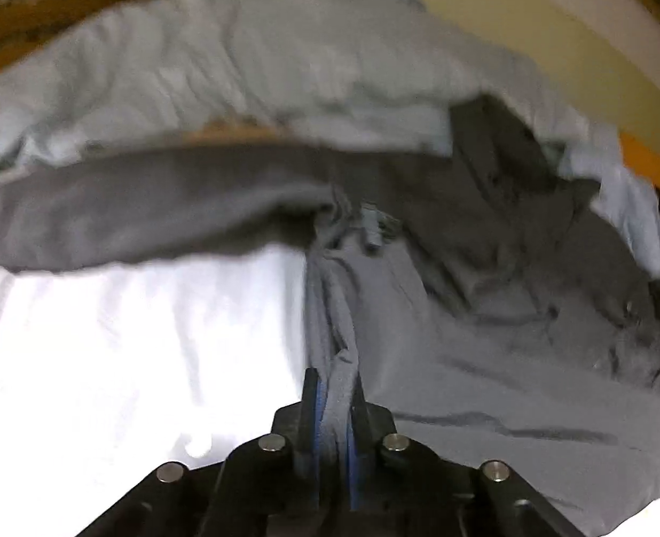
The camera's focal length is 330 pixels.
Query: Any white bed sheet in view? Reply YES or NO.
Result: YES
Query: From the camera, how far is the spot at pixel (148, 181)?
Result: 24.3 cm
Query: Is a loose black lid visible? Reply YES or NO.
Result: NO
